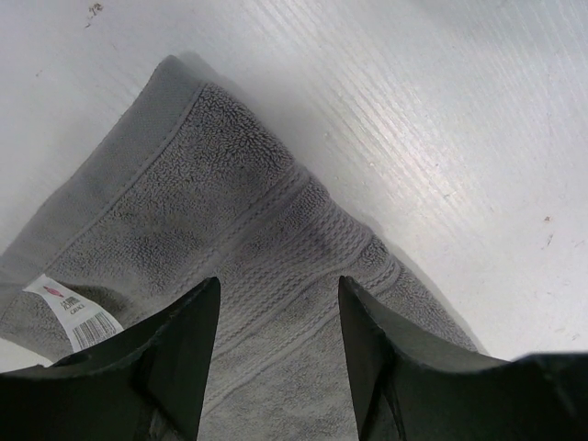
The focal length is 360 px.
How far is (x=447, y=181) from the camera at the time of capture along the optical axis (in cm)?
16.9

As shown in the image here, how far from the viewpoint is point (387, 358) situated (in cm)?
7.7

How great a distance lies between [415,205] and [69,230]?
162 millimetres

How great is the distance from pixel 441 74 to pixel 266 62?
0.242 ft

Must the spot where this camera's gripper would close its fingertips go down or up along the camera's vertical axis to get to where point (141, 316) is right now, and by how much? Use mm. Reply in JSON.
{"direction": "down", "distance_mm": 23}

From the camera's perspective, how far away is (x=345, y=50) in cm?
14.5

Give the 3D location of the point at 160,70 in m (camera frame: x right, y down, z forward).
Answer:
(-0.057, -0.062, 0.145)

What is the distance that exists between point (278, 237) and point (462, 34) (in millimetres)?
116

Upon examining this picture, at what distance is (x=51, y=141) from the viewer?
153 mm

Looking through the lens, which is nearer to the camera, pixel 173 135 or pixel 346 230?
pixel 173 135

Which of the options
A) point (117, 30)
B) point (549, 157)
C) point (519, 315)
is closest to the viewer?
point (117, 30)

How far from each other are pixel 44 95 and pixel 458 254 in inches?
8.02

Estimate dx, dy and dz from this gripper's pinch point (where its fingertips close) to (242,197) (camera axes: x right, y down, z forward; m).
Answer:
(-0.018, -0.036, 0.015)

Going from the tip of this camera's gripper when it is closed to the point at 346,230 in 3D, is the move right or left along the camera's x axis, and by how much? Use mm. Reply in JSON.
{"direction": "right", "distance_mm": 31}

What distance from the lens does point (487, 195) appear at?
0.565 feet

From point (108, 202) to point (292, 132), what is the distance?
8.7cm

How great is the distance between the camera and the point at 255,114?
153mm

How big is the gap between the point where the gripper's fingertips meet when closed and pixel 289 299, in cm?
3.9

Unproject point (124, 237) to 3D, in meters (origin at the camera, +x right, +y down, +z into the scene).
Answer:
(-0.081, 0.006, 0.164)

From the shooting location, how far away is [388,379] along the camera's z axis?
0.250ft

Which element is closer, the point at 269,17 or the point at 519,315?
the point at 269,17

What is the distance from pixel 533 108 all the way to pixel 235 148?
0.133m

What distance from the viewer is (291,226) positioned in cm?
16.9

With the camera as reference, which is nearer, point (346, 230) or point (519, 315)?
point (346, 230)

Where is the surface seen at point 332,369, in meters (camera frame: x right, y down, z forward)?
(0.018, 0.084, 0.204)

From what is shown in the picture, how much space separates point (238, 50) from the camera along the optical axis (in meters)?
0.143

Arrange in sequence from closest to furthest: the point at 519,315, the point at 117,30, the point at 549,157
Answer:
1. the point at 117,30
2. the point at 549,157
3. the point at 519,315
